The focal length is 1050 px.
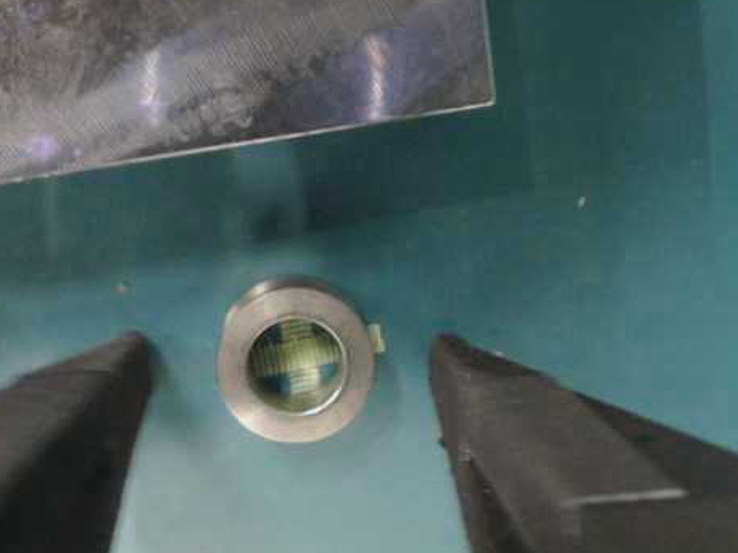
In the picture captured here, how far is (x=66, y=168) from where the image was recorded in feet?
0.45

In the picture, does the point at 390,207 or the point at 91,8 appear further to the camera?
the point at 390,207

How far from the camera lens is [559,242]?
0.562 feet

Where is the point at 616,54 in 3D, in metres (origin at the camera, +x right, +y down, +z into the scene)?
(0.038, -0.034, 0.166)

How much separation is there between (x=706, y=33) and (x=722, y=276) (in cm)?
3.9

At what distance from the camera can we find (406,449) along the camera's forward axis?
175 mm

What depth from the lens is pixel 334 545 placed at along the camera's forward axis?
177 millimetres

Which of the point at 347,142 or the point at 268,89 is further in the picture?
the point at 347,142

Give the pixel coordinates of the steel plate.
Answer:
(124, 39)

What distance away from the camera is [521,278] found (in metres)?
0.17

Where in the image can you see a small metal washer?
(297,363)

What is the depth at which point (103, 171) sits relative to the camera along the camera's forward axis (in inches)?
6.35

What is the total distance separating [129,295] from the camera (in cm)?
16.5

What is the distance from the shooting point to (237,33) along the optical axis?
5.37 inches

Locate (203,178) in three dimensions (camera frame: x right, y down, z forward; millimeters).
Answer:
(-26, -15, 163)

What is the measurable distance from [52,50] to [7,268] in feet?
0.14

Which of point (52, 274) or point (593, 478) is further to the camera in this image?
point (52, 274)

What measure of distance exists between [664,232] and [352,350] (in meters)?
0.05
